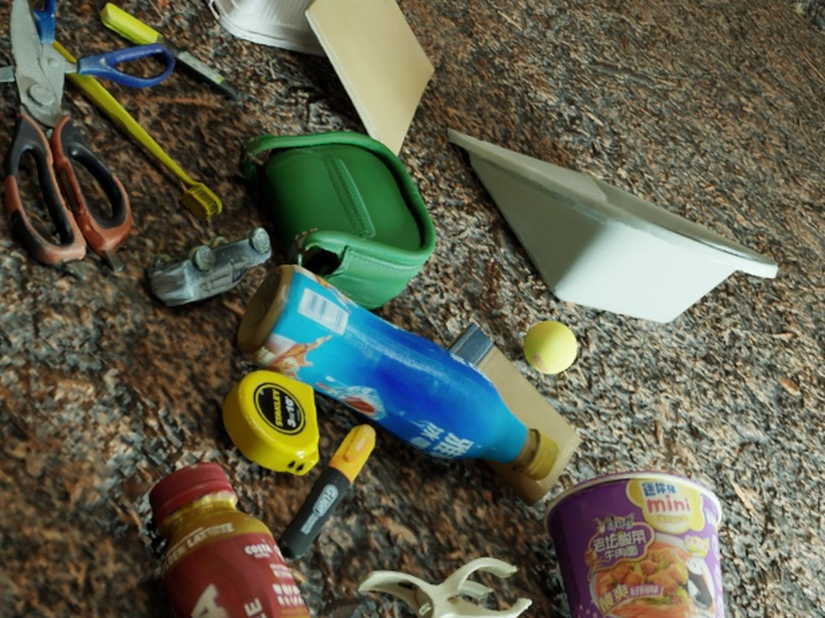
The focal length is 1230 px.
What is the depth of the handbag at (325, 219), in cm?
86.3
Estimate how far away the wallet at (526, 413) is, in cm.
85.1
